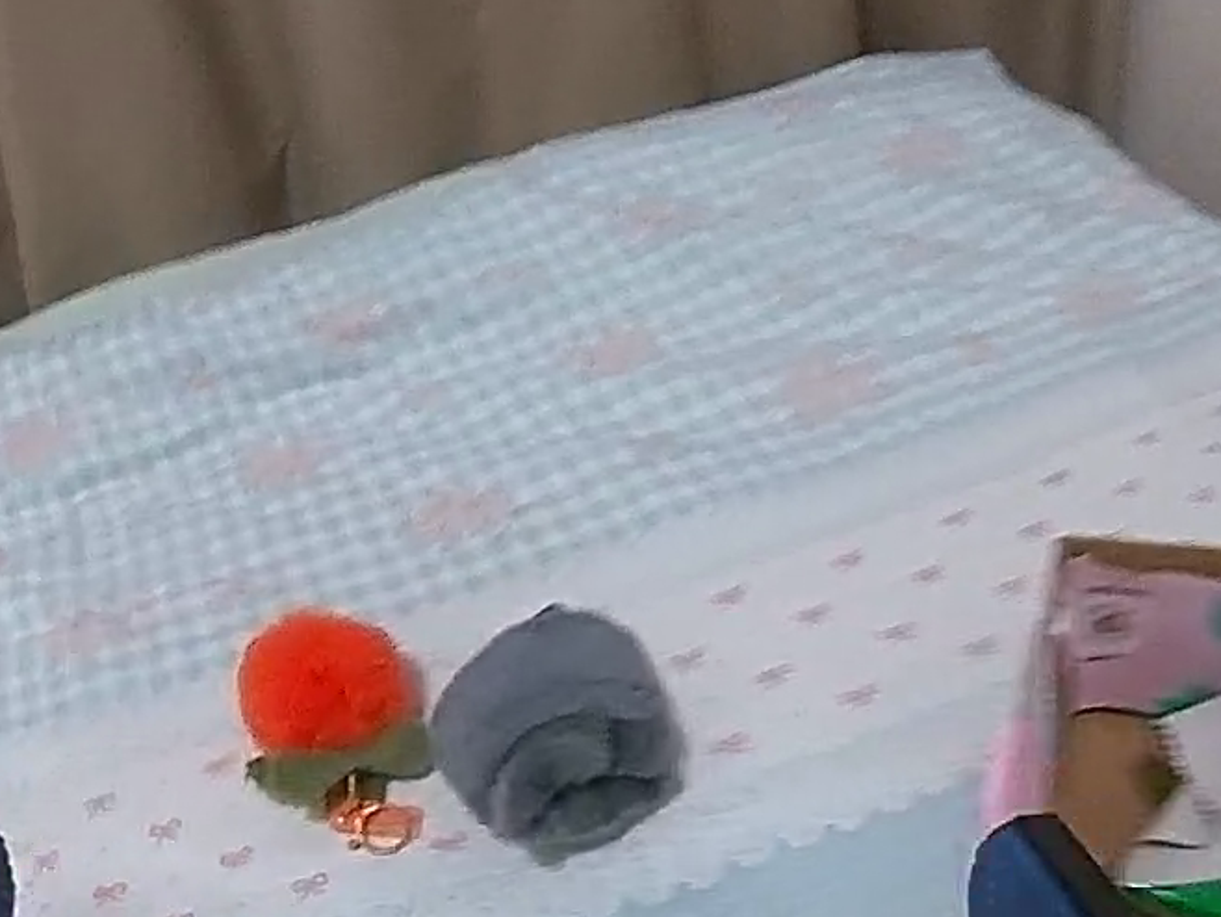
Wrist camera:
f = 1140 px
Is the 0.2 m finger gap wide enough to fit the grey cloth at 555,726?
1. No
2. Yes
2.
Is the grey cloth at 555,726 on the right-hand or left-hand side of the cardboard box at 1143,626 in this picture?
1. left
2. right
1.
